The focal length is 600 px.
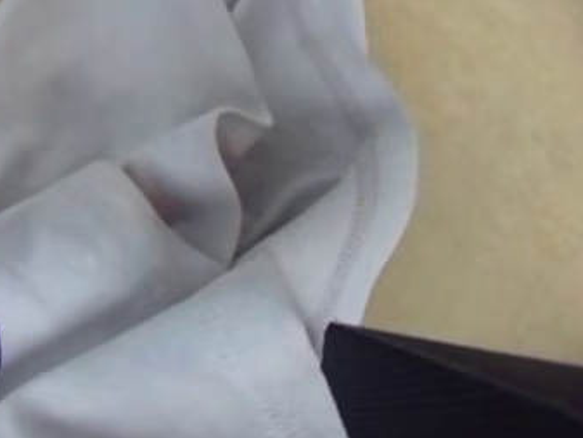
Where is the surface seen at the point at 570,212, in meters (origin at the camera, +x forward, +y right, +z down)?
(0.233, 0.119, -0.001)

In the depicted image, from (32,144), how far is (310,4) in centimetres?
12.1

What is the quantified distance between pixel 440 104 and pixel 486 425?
7.18 inches

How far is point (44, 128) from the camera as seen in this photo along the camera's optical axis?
19.1cm

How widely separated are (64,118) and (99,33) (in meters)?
0.038

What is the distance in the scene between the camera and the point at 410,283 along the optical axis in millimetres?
206

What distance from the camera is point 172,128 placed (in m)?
0.194

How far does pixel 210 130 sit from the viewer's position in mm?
191

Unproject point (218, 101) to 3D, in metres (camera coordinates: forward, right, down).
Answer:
(0.207, -0.025, -0.041)

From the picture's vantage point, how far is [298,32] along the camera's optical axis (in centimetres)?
22.2

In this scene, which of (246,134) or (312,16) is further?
(312,16)

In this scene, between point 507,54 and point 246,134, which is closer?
point 246,134

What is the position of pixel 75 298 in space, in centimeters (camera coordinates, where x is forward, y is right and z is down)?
(16.0, -6.0, 2.3)

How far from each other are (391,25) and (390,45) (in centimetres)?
1.1

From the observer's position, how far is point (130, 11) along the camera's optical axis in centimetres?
21.4

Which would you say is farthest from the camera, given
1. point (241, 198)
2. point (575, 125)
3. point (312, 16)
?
point (575, 125)

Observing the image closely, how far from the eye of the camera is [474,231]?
219mm

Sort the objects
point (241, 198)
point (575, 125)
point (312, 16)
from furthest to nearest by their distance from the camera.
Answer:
point (575, 125), point (312, 16), point (241, 198)

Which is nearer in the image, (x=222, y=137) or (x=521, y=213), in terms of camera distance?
(x=222, y=137)

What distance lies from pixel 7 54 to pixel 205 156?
0.285 feet

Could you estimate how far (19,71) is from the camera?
0.196 m

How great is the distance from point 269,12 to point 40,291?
137 millimetres

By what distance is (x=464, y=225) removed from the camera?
218 millimetres
